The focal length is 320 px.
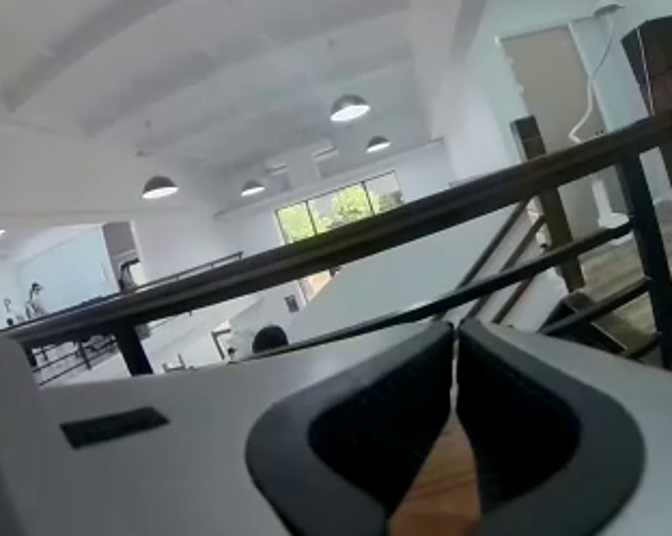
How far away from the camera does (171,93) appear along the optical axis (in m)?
4.51

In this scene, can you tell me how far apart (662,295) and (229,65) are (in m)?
5.23

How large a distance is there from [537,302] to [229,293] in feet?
6.41

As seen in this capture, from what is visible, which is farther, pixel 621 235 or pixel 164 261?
pixel 164 261

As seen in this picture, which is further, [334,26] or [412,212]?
[334,26]

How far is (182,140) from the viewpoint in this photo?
19.497ft

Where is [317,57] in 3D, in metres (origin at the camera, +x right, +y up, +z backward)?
(-0.480, 3.123, -4.438)

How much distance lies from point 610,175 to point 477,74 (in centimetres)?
174.6

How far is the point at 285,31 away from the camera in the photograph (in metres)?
3.69

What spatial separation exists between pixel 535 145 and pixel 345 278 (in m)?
1.56

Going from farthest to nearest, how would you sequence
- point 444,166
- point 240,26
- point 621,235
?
1. point 444,166
2. point 240,26
3. point 621,235

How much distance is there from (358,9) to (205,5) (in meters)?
1.91

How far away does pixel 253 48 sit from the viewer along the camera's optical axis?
12.873 ft

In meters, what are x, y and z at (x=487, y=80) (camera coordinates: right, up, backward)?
(1.408, 1.816, -2.572)

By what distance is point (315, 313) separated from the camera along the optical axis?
239.4 cm

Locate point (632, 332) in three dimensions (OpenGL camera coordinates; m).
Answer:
(1.366, -0.431, -1.198)

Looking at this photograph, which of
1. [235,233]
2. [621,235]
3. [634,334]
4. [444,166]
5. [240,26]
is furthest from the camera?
[235,233]

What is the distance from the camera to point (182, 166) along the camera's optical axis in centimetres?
678.9

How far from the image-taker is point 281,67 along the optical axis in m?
4.56

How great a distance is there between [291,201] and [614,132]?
6.18m

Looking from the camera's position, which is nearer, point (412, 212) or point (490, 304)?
point (412, 212)

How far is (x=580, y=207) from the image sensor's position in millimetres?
2458

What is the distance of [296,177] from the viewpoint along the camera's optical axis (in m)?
6.41
